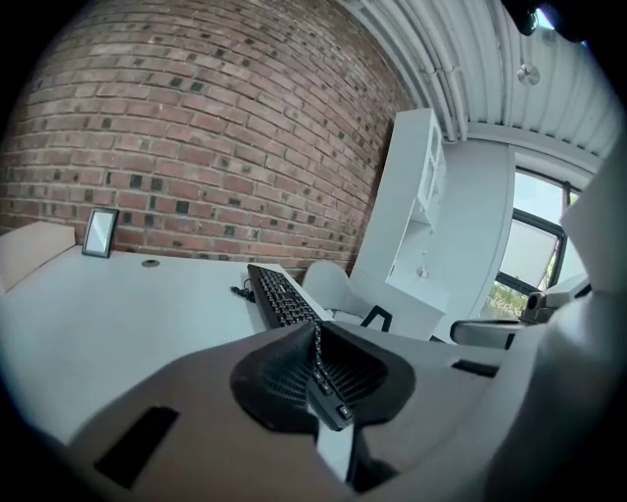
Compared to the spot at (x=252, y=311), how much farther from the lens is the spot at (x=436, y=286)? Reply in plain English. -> Close to 1026 millimetres.
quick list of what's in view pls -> keyboard, desk, small frame, chair, cabinet, brick wall, window, gripper
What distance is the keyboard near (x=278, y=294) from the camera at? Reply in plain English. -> The keyboard near (x=278, y=294) sits about 349 millimetres away.
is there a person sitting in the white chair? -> No, the chair is empty.
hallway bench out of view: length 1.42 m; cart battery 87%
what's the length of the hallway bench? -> The hallway bench is 1.42 m long.
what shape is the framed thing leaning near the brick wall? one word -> Rectangular
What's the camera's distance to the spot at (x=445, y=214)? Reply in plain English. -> About 1349 millimetres.
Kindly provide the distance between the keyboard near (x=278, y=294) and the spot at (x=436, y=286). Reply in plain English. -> They're about 1789 millimetres apart.
